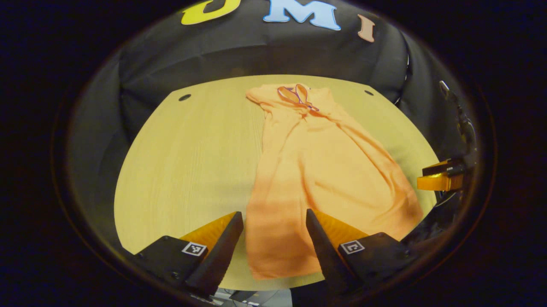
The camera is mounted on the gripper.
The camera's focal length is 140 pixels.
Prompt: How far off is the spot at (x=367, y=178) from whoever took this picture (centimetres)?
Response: 21.8 cm.

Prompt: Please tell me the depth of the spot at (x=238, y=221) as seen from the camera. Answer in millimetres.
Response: 126 mm.

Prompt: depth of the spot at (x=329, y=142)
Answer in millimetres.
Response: 272 mm.

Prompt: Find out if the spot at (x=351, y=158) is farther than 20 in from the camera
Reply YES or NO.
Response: NO.

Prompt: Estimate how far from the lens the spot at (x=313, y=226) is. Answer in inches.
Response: 4.3 in.

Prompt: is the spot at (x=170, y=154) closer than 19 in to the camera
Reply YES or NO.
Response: YES.

